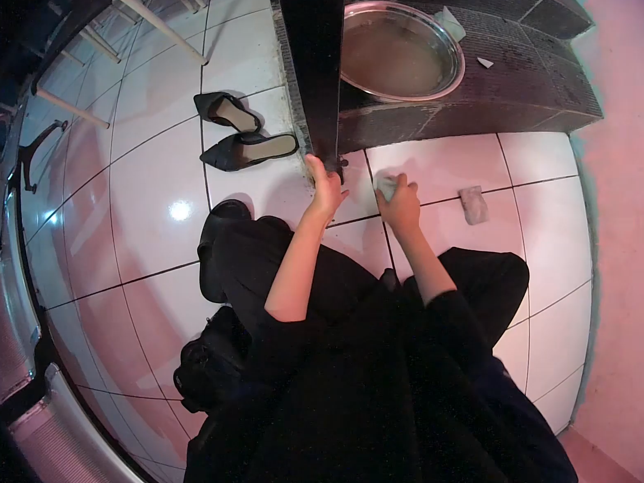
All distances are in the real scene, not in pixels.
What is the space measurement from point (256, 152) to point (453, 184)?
1.585ft

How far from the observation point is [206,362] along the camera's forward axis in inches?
19.90

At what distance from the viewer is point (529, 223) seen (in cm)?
54.6

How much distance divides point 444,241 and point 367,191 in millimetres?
224

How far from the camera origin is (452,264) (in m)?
0.512

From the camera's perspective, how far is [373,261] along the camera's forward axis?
557mm

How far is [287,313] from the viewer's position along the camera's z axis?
35.1cm

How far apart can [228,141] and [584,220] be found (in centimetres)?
116.8

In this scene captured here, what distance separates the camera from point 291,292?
1.189 ft

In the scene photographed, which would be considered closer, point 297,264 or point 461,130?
point 297,264

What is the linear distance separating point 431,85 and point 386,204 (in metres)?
0.245

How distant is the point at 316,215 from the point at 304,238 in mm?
40

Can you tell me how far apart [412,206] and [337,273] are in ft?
0.639

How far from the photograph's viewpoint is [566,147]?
52.9 centimetres

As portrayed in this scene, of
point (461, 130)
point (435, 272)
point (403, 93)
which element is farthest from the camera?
point (461, 130)

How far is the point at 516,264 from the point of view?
44.0 centimetres

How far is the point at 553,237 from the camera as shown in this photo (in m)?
0.535

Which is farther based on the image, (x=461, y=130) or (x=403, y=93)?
(x=461, y=130)

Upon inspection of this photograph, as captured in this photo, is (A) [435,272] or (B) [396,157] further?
(B) [396,157]

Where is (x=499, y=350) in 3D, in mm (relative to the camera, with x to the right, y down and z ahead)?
(513, 322, 558)

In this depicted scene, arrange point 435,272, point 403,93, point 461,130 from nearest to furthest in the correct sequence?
point 403,93 < point 435,272 < point 461,130

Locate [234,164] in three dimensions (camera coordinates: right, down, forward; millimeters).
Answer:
(-210, -182, 559)

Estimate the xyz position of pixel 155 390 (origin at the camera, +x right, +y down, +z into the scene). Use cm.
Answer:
(-58.5, 49.0, 60.8)
